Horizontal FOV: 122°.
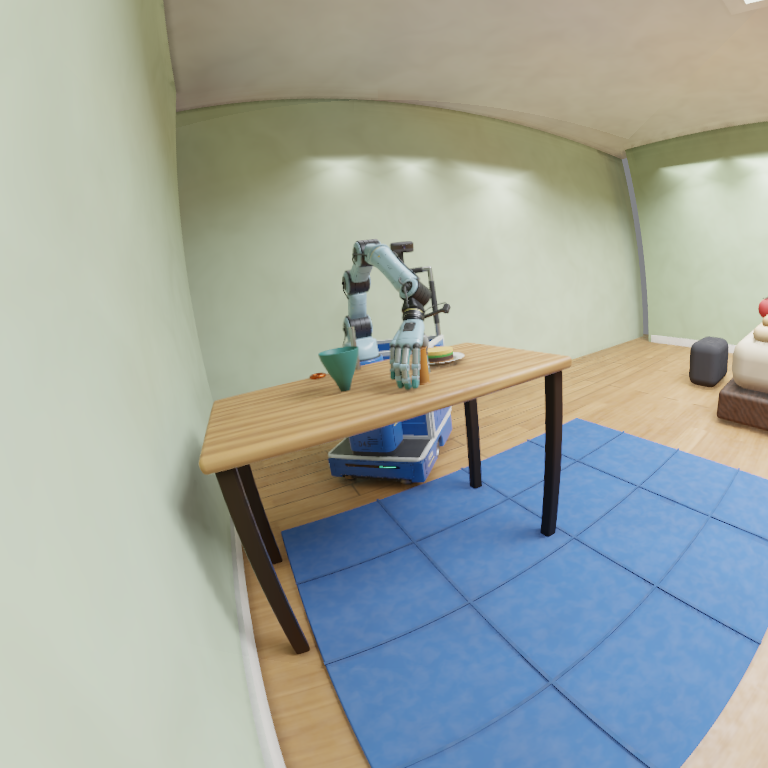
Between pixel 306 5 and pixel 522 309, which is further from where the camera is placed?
pixel 522 309

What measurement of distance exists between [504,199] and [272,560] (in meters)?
3.52

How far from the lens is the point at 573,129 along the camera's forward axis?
3060mm

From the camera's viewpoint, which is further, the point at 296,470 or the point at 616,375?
the point at 616,375

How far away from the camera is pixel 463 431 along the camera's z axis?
7.948 feet

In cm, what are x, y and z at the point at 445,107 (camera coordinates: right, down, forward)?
(57.9, -260.3, 268.2)

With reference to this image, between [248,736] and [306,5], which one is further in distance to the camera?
[306,5]

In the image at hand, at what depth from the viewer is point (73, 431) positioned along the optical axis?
36.8cm

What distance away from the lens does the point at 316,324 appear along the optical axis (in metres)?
2.64

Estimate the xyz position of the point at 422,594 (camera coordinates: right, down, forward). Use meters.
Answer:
(0.130, 0.712, 1.079)

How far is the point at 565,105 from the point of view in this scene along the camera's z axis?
2504mm

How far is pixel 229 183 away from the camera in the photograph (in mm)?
2186

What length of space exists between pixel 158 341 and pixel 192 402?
47.9cm

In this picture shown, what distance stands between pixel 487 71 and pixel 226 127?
6.824 feet

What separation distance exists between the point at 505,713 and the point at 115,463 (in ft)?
3.32

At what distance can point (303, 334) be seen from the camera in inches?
102.96

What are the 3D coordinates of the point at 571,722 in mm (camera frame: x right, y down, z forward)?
(447, 807, 506)

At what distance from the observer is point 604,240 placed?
3.83 metres

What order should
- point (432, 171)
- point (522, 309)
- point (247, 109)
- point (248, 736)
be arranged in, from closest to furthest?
point (248, 736) < point (247, 109) < point (432, 171) < point (522, 309)

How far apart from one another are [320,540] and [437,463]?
2.801ft

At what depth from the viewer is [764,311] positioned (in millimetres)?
1577

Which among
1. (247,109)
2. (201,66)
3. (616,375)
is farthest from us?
(616,375)

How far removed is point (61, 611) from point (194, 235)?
2.55 m
